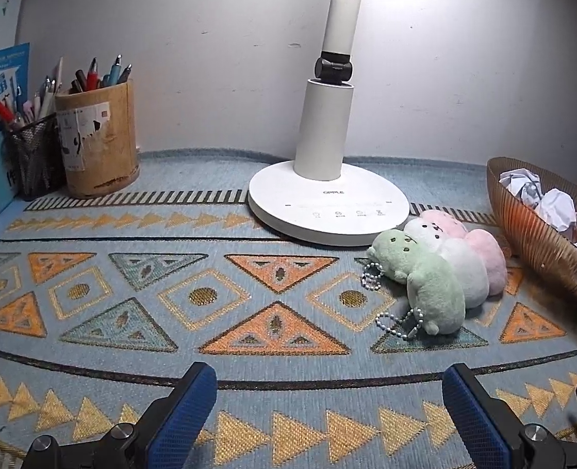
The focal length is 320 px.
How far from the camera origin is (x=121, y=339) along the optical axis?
0.167 m

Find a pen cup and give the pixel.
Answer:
(96, 139)

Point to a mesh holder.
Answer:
[34, 157]

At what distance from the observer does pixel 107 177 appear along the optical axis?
0.309 m

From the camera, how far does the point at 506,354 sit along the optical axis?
0.553 feet

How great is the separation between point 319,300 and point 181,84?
30.5cm

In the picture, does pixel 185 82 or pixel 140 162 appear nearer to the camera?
pixel 185 82

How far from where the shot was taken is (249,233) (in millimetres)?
266

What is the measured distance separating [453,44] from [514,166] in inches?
7.06

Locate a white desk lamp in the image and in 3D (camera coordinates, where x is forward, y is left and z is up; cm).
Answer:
(328, 204), at (28.4, -3.5, 2.8)

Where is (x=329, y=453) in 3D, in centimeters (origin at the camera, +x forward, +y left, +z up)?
(12.0, -1.7, -10.0)

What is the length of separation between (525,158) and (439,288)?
0.374 m

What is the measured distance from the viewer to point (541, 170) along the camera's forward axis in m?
0.335

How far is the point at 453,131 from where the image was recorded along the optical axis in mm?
370

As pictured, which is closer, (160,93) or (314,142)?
(314,142)

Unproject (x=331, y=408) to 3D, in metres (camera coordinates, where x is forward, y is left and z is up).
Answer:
(0.141, -0.020, -0.087)

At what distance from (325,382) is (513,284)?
206 mm

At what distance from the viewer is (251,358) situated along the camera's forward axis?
16.5cm

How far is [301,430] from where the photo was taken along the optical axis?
0.130m

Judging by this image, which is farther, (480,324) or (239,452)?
(480,324)
